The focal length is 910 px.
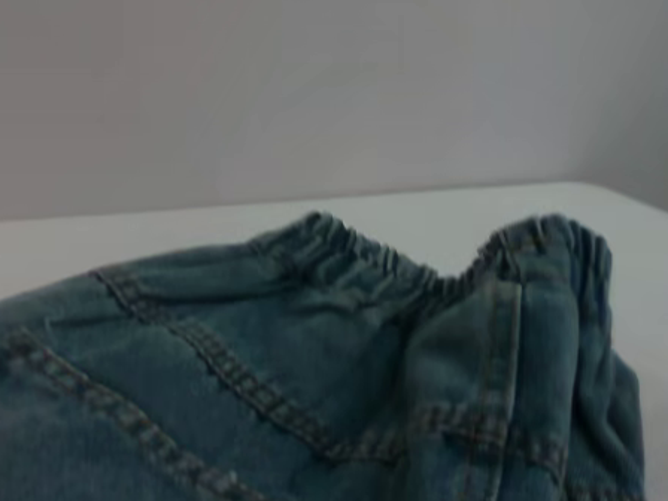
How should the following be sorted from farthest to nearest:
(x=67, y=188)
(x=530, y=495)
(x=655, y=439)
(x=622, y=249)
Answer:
1. (x=622, y=249)
2. (x=67, y=188)
3. (x=655, y=439)
4. (x=530, y=495)

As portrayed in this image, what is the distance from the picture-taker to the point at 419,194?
0.658 m

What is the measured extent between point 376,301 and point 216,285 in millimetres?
74

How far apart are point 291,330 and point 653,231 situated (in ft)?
1.241

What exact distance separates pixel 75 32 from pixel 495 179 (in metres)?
0.371

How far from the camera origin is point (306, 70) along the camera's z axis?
0.551 meters

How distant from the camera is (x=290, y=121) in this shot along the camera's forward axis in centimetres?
55.9

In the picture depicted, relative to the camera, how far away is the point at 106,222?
0.499m

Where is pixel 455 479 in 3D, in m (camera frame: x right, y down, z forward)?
(0.038, 0.073, 0.296)

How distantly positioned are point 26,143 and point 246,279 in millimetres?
141

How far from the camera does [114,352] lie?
0.349 m

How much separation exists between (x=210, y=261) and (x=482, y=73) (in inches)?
12.24

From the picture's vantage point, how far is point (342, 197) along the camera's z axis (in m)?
0.618

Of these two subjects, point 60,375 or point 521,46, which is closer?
point 60,375

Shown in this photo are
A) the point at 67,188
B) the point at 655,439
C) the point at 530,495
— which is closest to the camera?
the point at 530,495

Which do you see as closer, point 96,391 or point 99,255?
point 96,391

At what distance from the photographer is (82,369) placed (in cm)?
33.6

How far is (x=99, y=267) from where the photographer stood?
0.444m

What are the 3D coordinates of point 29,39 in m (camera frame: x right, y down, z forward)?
(-0.148, -0.103, 0.434)

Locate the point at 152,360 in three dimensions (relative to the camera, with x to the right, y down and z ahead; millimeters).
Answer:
(-70, 43, 348)

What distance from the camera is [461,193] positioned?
0.682 m

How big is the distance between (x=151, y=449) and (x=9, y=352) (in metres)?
0.076

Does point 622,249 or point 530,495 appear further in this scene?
point 622,249
